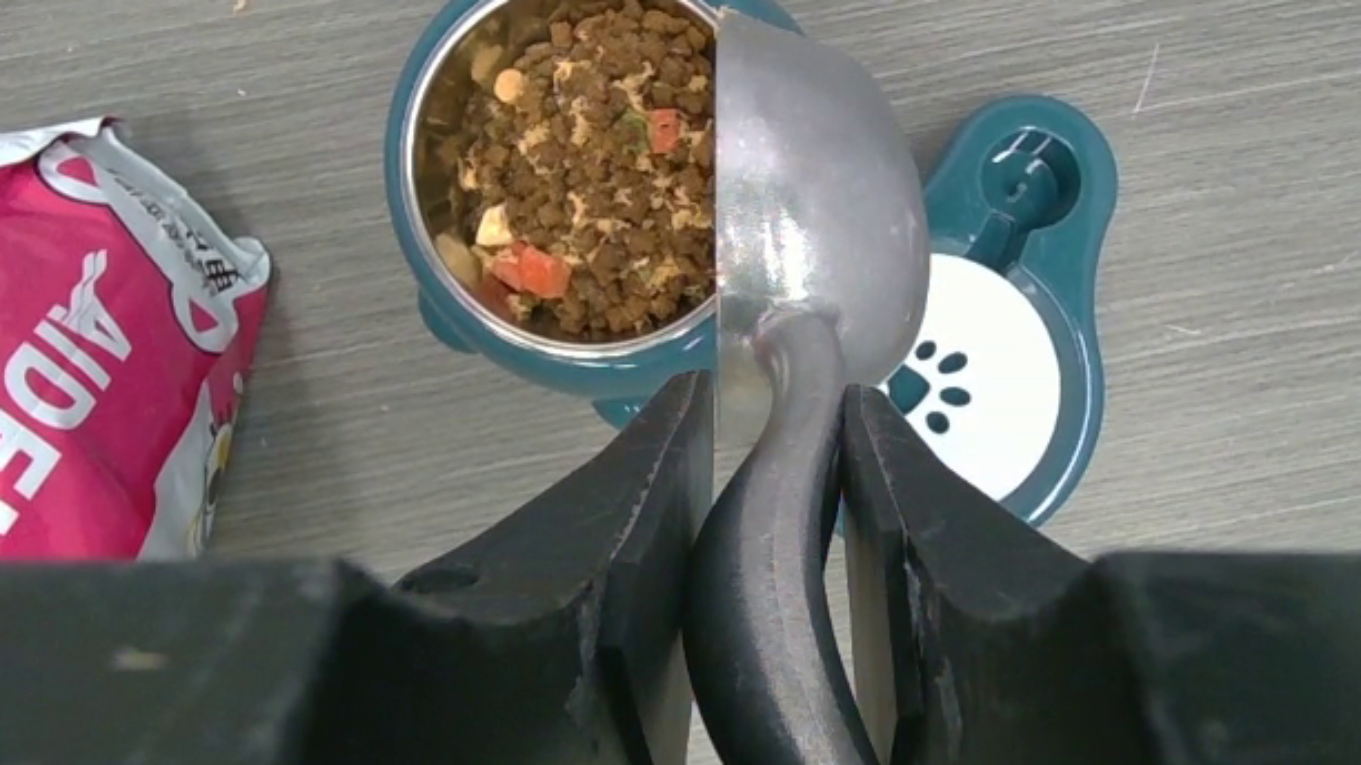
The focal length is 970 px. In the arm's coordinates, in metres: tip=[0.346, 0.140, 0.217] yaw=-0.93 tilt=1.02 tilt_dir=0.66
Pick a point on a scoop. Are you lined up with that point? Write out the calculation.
Scoop: pixel (821, 225)
Where the gripper would land if lowered vertically: (770, 405)
Error right in the picture ~ 0.008 m
Error up in the picture ~ 0.030 m
Picture right, in the arm's axes = (cos(yaw), sin(yaw)) = (cos(-0.93), sin(-0.93)) = (0.598, -0.802)
Picture up, in the arm's axes = (-sin(yaw), cos(yaw)) = (0.802, 0.598)
Move = error right * picture right + error up * picture up = 0.008 * (0.598, -0.802) + 0.030 * (0.802, 0.598) = (0.029, 0.012) m
Target = tip + move = (0.346, 0.140) + (0.029, 0.012) = (0.375, 0.152) m
Length of the move = sqrt(0.029**2 + 0.012**2) = 0.031 m
Lined up (within 0.02 m)? 0.031 >= 0.02, so no
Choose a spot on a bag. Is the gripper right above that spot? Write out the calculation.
Bag: pixel (54, 299)
Where the gripper would land if lowered vertically: (770, 405)
Error right in the picture ~ -0.202 m
Error up in the picture ~ 0.030 m
Picture right, in the arm's axes = (cos(yaw), sin(yaw)) = (cos(-0.93), sin(-0.93)) = (0.598, -0.802)
Picture up, in the arm's axes = (-sin(yaw), cos(yaw)) = (0.802, 0.598)
Move = error right * picture right + error up * picture up = -0.202 * (0.598, -0.802) + 0.030 * (0.802, 0.598) = (-0.097, 0.180) m
Target = tip + move = (0.346, 0.140) + (-0.097, 0.180) = (0.249, 0.320) m
Length of the move = sqrt((-0.097)**2 + 0.180**2) = 0.204 m
Lined up (within 0.02 m)? 0.204 >= 0.02, so no
